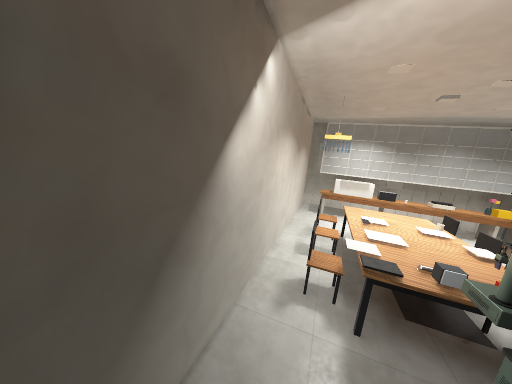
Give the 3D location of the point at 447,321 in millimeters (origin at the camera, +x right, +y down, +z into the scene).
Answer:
(2282, 1543, 2231)

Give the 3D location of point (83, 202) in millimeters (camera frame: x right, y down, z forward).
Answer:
(-613, 37, 665)

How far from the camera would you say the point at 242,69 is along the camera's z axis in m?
1.543

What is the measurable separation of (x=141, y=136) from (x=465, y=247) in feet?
12.418

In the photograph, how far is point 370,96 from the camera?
3811mm

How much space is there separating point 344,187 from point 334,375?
5015 millimetres

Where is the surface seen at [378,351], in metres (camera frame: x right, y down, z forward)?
(1.176, 1.531, 1.797)

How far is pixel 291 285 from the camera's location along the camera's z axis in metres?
2.607

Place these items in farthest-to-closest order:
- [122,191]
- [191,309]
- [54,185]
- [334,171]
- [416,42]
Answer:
[334,171], [416,42], [191,309], [122,191], [54,185]

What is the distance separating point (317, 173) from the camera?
724.5 centimetres

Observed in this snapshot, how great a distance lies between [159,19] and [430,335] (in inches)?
137.02

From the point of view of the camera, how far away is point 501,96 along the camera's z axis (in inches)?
126.95

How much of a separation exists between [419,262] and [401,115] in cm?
454.6

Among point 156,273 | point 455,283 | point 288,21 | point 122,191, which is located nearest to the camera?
point 122,191

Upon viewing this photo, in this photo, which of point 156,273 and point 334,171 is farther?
point 334,171

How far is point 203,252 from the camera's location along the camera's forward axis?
143.3 cm

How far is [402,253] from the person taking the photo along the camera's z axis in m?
2.244

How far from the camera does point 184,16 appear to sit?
0.936 metres

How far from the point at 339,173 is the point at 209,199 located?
19.478 feet

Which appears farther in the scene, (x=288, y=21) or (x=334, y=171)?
(x=334, y=171)

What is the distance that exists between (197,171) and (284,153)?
7.925 feet

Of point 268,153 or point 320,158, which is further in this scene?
point 320,158

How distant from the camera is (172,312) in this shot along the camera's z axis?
1207 millimetres
